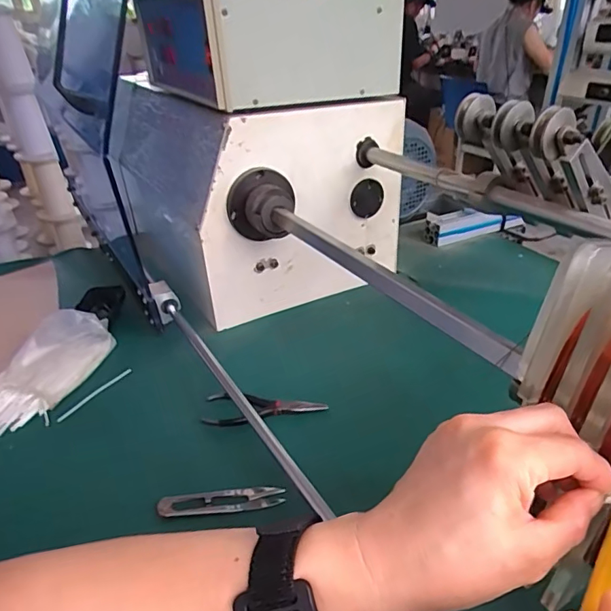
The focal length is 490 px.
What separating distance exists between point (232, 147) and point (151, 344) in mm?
265

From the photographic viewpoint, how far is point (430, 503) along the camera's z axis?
0.19m

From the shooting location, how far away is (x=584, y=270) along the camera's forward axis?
22.4 centimetres

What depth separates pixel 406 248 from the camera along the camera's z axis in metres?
0.90

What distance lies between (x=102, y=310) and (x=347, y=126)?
40.2 cm

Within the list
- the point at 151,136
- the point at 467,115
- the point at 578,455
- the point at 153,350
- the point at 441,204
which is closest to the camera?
the point at 578,455

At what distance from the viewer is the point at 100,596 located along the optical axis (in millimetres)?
219

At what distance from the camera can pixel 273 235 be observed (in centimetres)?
60.8

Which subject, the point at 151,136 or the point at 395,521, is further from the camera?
the point at 151,136

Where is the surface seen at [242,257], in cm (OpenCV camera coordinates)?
(-7.7, -5.9, 64.5)

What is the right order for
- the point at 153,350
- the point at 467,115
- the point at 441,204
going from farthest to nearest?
the point at 441,204
the point at 153,350
the point at 467,115

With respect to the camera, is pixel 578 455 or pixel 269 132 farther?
pixel 269 132

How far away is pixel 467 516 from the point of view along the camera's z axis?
7.25 inches

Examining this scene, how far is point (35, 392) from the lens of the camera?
547 mm

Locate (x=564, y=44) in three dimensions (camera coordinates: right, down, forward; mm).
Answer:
(471, -469, 897)

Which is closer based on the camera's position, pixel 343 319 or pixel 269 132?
pixel 269 132

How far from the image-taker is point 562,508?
19.9 centimetres

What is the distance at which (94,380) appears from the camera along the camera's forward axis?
0.59 m

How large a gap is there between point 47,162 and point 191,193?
7.035 feet

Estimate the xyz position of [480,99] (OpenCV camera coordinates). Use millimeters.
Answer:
(154, -178, 434)

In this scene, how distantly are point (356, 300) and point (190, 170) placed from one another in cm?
28.8

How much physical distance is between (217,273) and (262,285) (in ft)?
0.22

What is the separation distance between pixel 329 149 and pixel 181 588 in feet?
1.81
